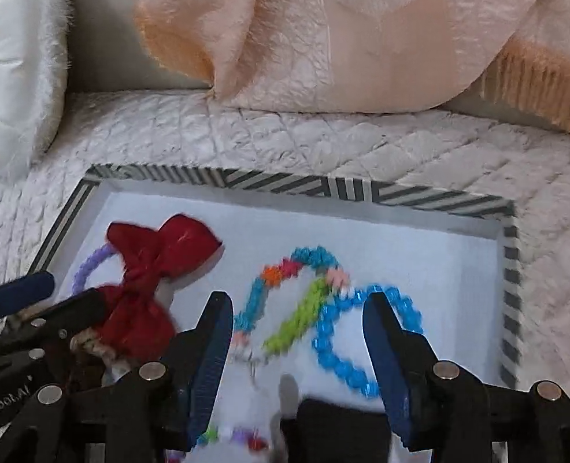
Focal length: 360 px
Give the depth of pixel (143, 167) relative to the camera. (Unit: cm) About 26.0 centimeters
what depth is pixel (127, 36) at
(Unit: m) About 0.381 meters
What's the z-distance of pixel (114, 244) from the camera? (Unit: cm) About 22.4 centimeters
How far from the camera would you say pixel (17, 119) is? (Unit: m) About 0.336 meters
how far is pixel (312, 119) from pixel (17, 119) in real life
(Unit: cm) About 36.3 centimeters
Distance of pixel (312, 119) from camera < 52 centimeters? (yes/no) Yes
